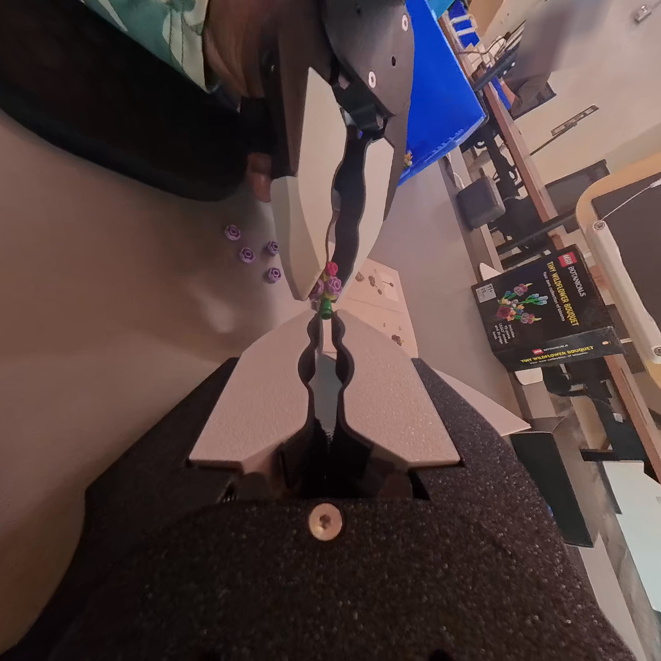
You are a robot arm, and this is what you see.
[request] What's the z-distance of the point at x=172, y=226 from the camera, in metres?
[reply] It's 0.155 m away.
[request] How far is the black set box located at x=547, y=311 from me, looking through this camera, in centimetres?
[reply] Approximately 37.1 cm.
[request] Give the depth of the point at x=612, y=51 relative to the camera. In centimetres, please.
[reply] It's 348.8 cm away.
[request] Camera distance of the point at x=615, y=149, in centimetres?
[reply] The camera is 341.6 cm from the point at x=615, y=149.
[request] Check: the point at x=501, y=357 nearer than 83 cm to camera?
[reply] yes
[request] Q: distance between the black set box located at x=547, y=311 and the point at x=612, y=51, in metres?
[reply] About 5.699 m apart.
